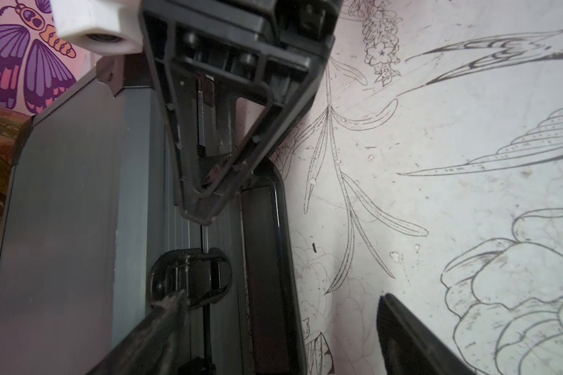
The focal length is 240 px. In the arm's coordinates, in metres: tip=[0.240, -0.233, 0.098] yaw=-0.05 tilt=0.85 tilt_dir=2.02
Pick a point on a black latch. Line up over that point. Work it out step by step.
Black latch: pixel (190, 270)
Spot straight below the gripper: (346, 274)
Error right in the picture: about -0.067 m
Error up in the picture: about 0.008 m
Picture right, in the arm's axes = (cos(yaw), sin(yaw)) = (cos(-0.05), sin(-0.05)) = (0.999, -0.050)
Picture up, in the arm's axes = (-sin(yaw), cos(yaw)) = (0.050, 0.999)
Move = error right * picture right + error up * picture up = -0.067 * (0.999, -0.050) + 0.008 * (0.050, 0.999) = (-0.067, 0.011) m
Goal = tip + move = (0.240, -0.233) + (-0.067, 0.011) = (0.173, -0.222) m
Distance to move = sqrt((-0.067)^2 + 0.011^2) = 0.068 m
Lined up before the move (within 0.02 m)? 0.068 >= 0.02, so no
